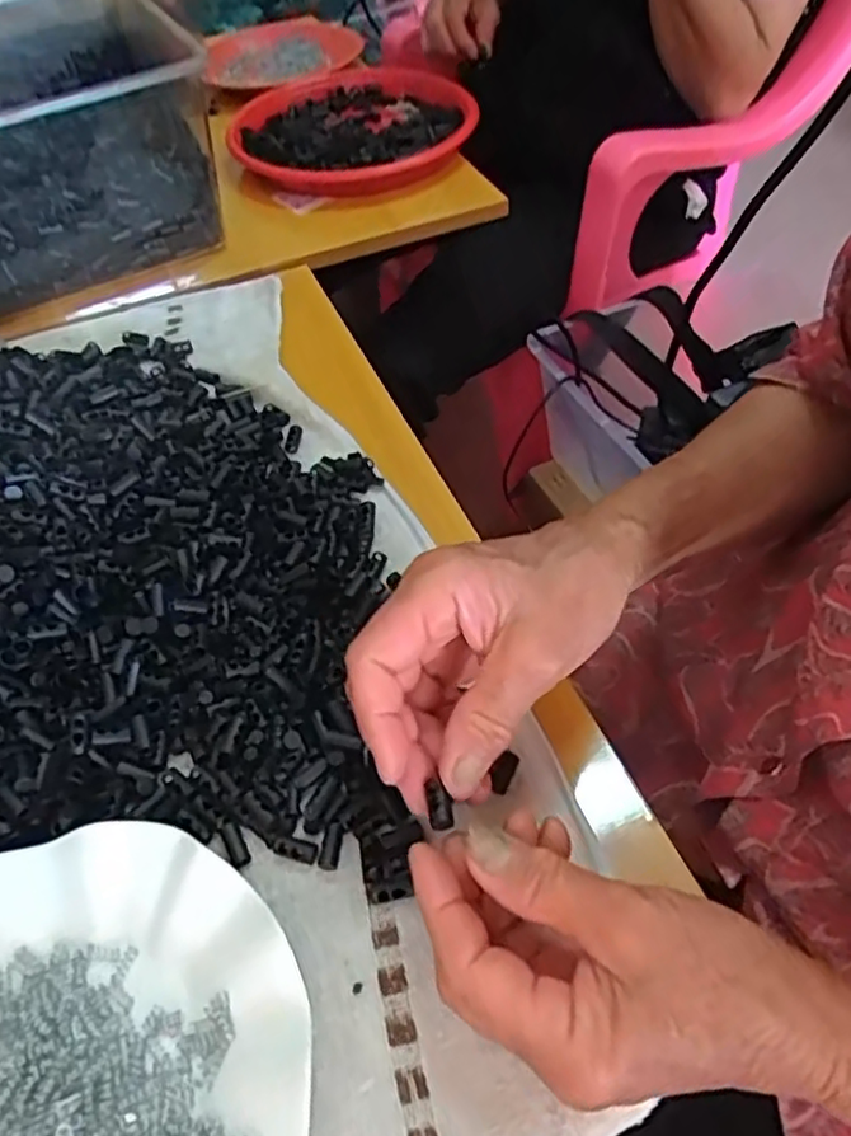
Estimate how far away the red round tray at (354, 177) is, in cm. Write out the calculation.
Edges: (226, 133), (472, 133)
True size ≈ 24.6 cm
Size in the image = 472 - 226 = 246 px
Focal length ≈ 780 px
Distance from the camera = focal length × true size / size in the image = 780 × 24.6 / 246 = 78.0 cm
